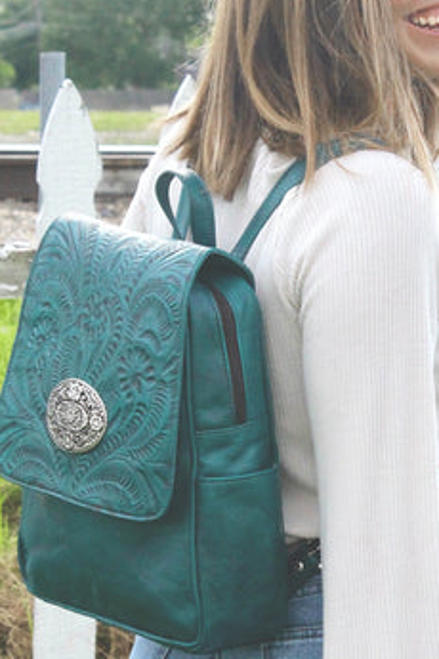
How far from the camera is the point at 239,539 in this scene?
1.22 meters

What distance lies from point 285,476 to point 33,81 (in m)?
67.5

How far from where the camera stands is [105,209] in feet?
23.7

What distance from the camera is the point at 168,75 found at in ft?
208

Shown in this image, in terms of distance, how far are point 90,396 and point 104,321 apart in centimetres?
7

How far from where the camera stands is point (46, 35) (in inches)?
2559

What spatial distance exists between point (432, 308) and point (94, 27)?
6428 cm

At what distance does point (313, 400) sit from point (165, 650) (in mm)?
364

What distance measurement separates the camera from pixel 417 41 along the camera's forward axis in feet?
4.61

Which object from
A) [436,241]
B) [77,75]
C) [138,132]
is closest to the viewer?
[436,241]

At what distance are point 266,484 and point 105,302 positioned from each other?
0.22 meters

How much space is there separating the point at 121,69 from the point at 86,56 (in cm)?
177

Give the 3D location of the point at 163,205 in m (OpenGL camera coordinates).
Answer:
(-0.05, 0.12, -1.41)

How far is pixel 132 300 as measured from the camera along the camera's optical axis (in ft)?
4.16

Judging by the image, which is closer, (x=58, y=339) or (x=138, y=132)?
(x=58, y=339)

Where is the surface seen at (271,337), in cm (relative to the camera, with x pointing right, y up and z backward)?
(5, -1, -126)

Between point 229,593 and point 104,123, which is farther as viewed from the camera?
point 104,123

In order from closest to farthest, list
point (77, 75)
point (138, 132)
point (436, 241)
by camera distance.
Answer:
point (436, 241), point (138, 132), point (77, 75)

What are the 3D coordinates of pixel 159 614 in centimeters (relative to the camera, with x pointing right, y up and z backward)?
(-5, -25, -125)

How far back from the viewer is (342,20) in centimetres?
130

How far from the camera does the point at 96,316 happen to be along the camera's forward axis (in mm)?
1306

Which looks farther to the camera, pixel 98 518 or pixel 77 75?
pixel 77 75

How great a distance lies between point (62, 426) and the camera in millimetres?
1314
